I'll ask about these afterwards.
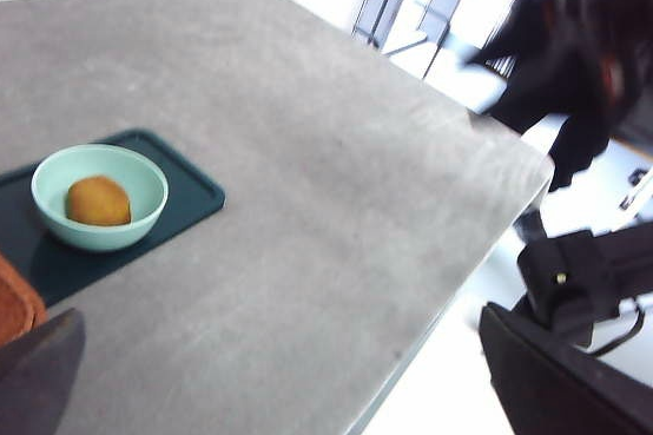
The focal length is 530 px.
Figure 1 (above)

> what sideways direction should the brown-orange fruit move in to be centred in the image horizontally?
right
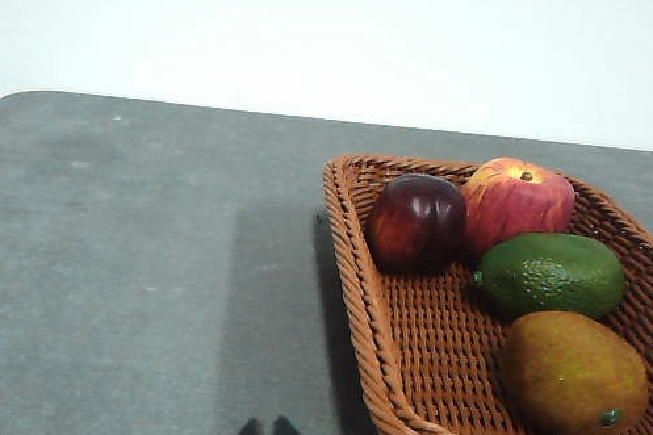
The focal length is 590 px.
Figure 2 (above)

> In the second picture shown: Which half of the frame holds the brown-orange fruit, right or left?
right
